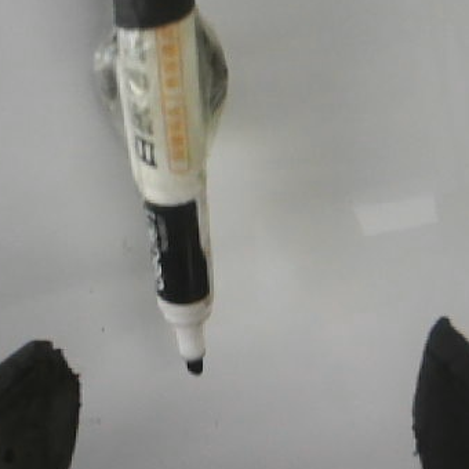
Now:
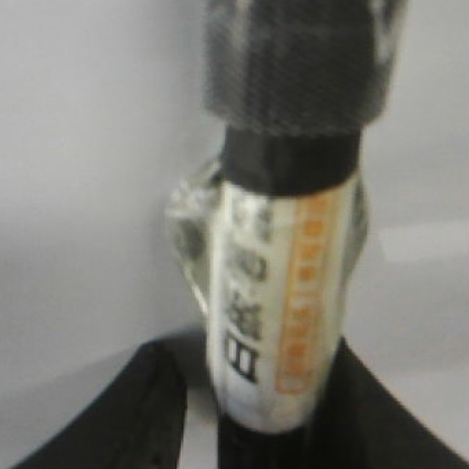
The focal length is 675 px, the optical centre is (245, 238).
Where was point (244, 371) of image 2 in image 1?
[149, 160]
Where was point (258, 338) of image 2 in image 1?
[152, 133]
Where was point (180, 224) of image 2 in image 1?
[102, 73]
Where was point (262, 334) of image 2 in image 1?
[153, 129]
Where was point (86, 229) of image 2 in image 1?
[46, 87]
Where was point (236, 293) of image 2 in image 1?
[134, 104]
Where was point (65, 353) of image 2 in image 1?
[41, 185]
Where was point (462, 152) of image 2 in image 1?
[292, 22]
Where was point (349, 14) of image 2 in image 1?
out of view
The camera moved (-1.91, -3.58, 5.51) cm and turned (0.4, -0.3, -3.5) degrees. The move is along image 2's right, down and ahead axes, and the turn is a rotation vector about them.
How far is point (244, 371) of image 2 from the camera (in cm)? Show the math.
Same point in image 1: (149, 160)
Lens distortion: small
With the camera's turn undone = (149, 160) rotated by (-0.4, 0.3, 3.5) degrees = (157, 159)
Parallax in y = 159 − 371 = -212 px
Pixels from centre = 159 − 238 = -79 px
Depth = (focal length × move down − pixels from centre × move ahead) ÷ parallax = (675 × (-3.58) − (-79) × 5.51) ÷ (-212) = (-2416.5 − (-435.29)) ÷ (-212) = -1981.21 ÷ (-212) = 9.3 cm
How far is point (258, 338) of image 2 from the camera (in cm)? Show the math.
Same point in image 1: (152, 133)
Lens distortion: small
With the camera's turn undone = (152, 133) rotated by (-0.4, 0.3, 3.5) degrees = (162, 133)
Parallax in y = 133 − 338 = -205 px
Pixels from centre = 133 − 238 = -105 px
Depth = (focal length × move down − pixels from centre × move ahead) ÷ parallax = (675 × (-3.58) − (-105) × 5.51) ÷ (-205) = (-2416.5 − (-578.55)) ÷ (-205) = -1837.95 ÷ (-205) = 9.0 cm
